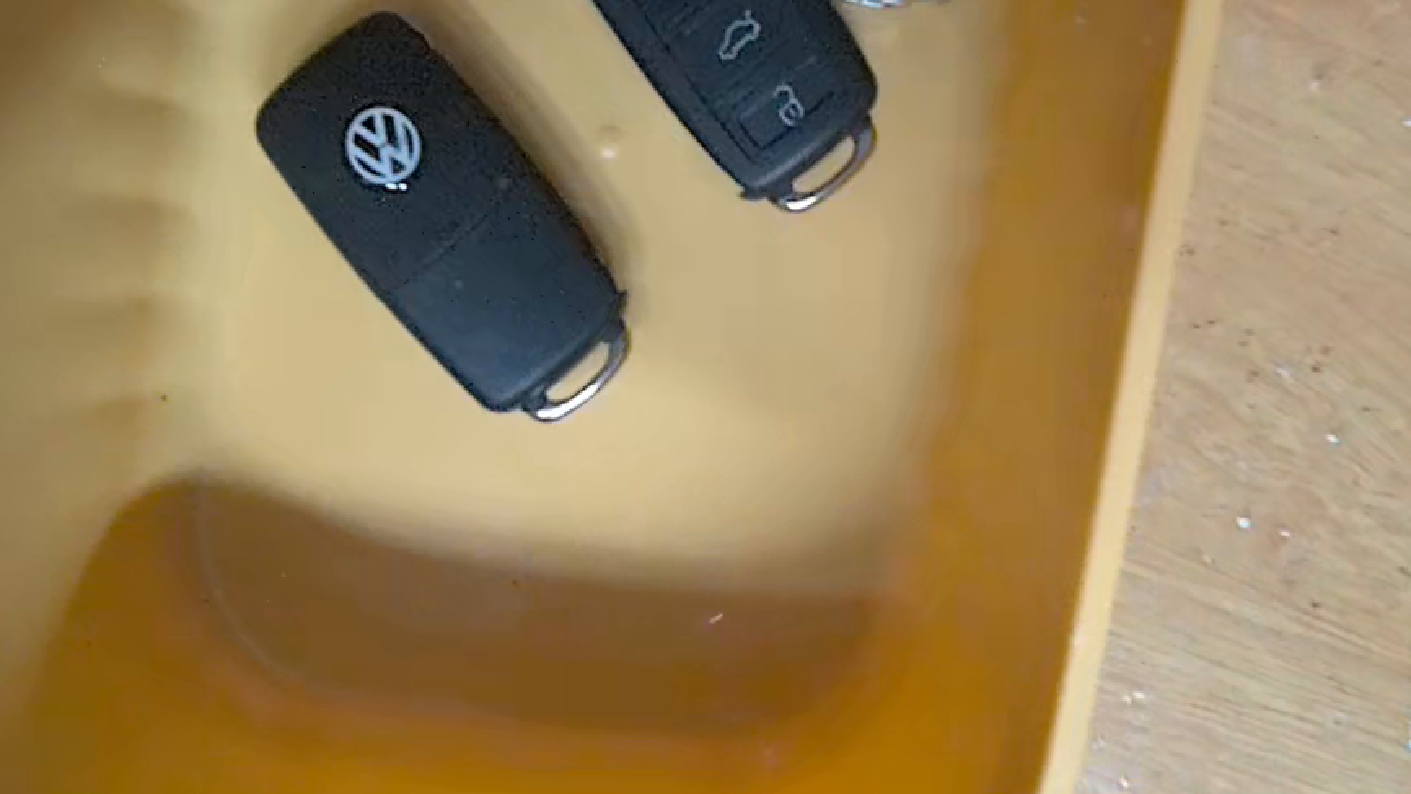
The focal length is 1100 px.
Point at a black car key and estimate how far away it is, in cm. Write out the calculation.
Position in the image: (434, 202)
Endpoints: (375, 292), (529, 161)
Apparent span = sqrt((529 - 375)^2 + (292 - 161)^2) = 202 px
Physical span ≈ 3.4 cm
Distance from the camera = focal length * physical span / apparent span = 1100 * 3.4 / 202 = 18.5 cm
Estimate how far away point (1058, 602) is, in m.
0.17
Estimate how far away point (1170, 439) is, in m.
0.23
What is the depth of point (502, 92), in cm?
20.2
